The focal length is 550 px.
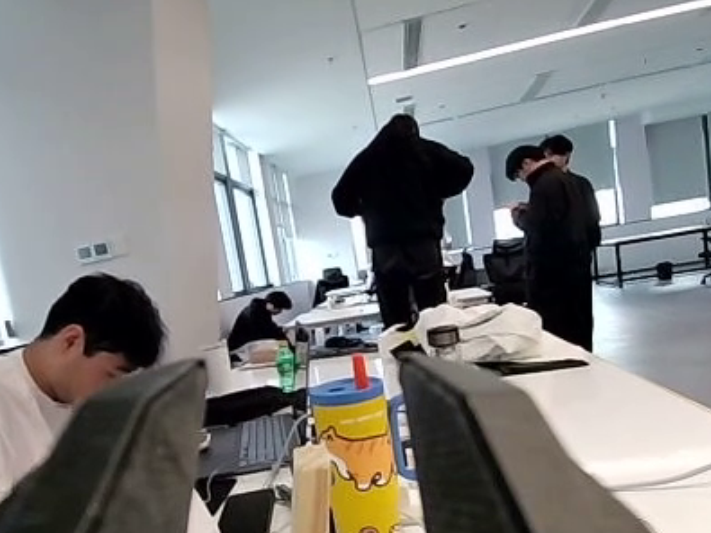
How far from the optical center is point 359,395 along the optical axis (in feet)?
1.830

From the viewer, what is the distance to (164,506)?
0.070m

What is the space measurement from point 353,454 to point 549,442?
515 mm

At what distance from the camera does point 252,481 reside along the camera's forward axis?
2.834 ft

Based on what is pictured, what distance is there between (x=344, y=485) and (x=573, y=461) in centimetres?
53.3

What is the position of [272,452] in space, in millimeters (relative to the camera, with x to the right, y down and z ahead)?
(-154, 350, 981)

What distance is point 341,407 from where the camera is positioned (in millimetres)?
554

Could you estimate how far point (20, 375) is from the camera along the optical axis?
966 millimetres

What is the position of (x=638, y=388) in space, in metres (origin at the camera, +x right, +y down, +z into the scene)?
(0.539, 0.239, 1.107)

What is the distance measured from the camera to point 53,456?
0.060 meters

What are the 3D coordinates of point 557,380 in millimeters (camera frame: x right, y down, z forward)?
(443, 258, 1253)

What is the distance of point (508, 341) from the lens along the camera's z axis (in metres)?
1.442

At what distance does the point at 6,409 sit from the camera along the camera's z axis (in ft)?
2.908

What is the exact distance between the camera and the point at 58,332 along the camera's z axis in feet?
3.309
